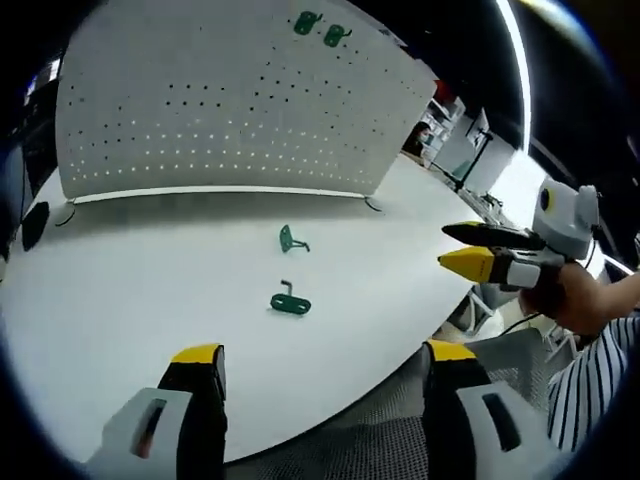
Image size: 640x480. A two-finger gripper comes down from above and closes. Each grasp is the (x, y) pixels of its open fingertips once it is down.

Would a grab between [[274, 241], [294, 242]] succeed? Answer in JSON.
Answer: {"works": true}

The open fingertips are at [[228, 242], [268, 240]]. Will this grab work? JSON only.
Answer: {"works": false, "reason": "misses"}

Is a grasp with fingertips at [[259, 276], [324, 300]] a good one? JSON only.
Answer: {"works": false, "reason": "misses"}

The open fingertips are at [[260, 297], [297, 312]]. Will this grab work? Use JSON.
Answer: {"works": false, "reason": "finger_hits_object"}

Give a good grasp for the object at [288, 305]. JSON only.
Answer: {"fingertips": [[253, 295], [323, 316]]}

